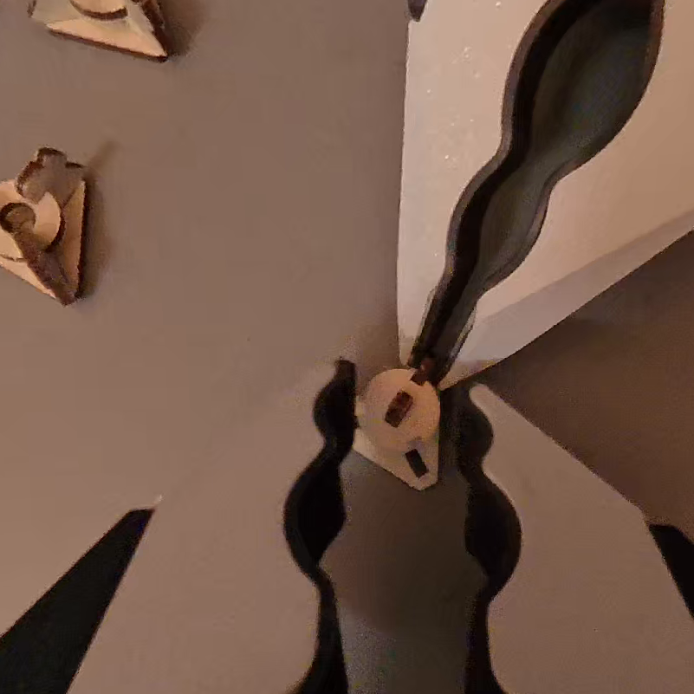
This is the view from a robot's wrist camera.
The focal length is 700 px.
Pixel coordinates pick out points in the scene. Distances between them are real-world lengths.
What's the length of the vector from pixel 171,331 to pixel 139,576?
9.0 centimeters
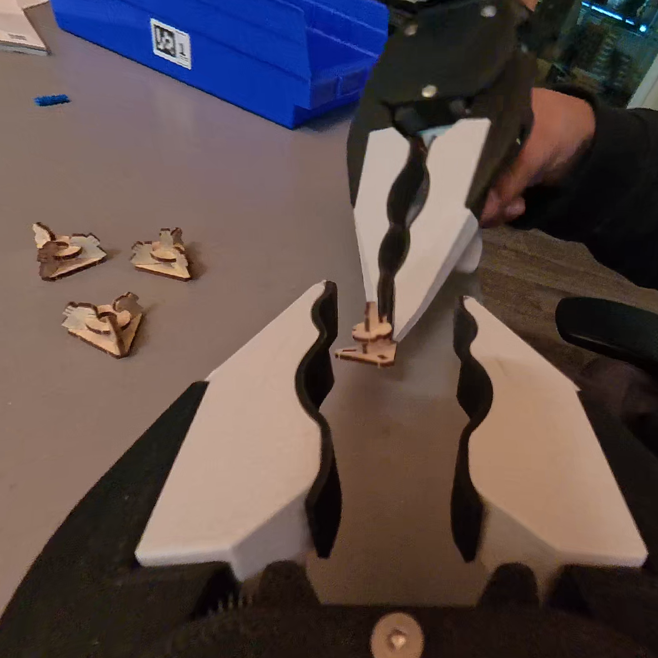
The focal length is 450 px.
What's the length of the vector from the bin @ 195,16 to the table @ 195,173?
18.1 centimeters
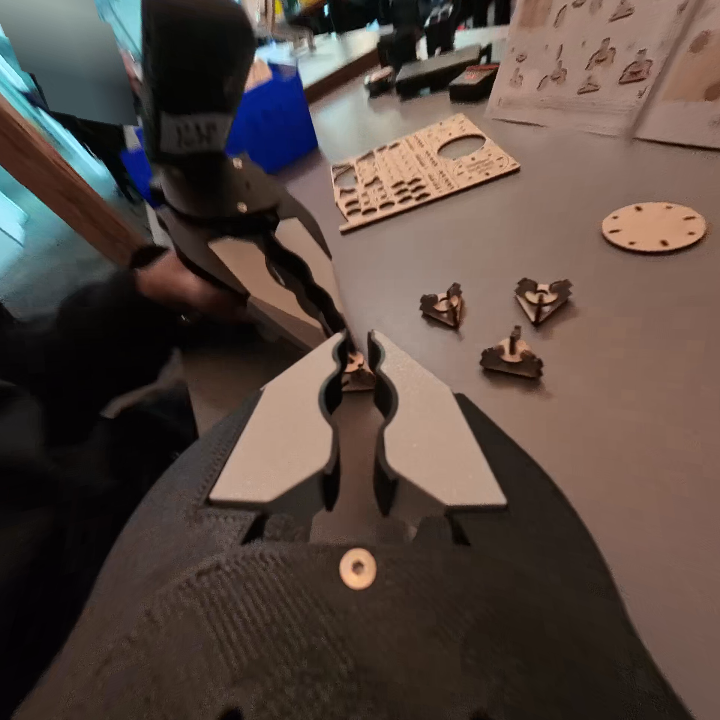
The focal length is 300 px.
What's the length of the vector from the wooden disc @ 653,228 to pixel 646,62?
16.4 centimeters
